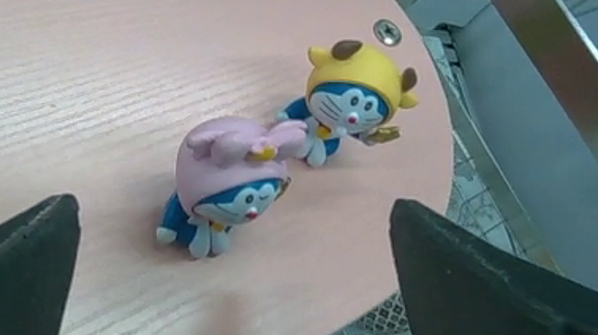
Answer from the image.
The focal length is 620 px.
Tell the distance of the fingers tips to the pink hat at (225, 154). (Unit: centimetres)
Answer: 1.4 centimetres.
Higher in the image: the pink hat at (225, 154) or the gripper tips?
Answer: The pink hat at (225, 154).
